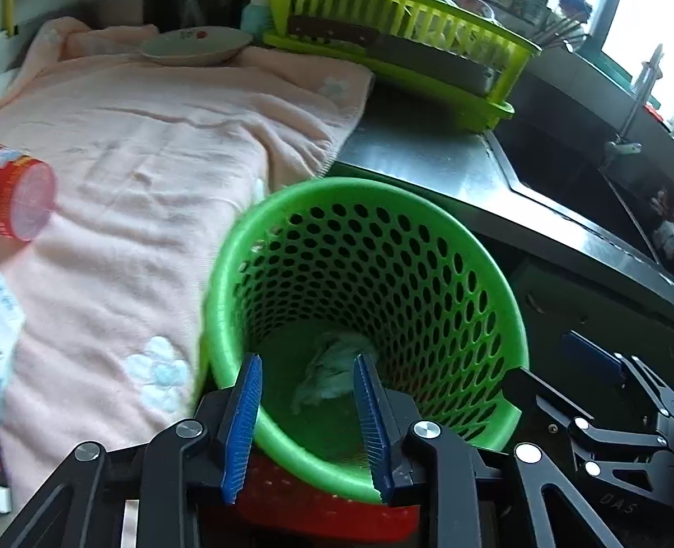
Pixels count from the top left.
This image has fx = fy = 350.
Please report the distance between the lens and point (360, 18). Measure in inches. Somewhere near 14.7 inches.
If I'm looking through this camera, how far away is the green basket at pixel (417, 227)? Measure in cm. Approximately 34.1 centimetres.
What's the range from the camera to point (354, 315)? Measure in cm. It's roughly 45.9 centimetres from the lens.
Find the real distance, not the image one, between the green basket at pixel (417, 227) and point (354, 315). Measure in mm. Around 166 millimetres.
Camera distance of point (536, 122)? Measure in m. That's 0.679 metres.
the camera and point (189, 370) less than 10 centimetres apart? No.
